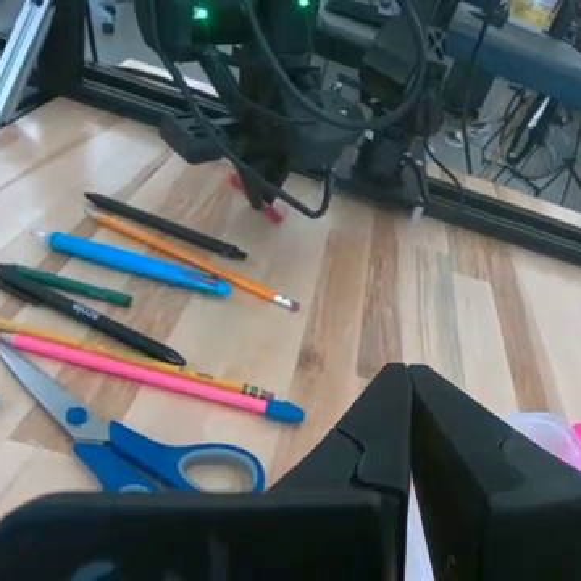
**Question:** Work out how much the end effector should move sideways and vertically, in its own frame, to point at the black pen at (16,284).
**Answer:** 23.0 cm to the left, 5.8 cm down

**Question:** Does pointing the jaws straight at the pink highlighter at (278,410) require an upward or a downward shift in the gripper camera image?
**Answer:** Down

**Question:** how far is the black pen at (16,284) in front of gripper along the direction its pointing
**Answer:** 22.1 cm

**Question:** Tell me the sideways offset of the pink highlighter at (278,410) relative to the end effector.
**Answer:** 5.9 cm to the left

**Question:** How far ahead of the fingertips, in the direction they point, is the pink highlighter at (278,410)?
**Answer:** 18.3 cm

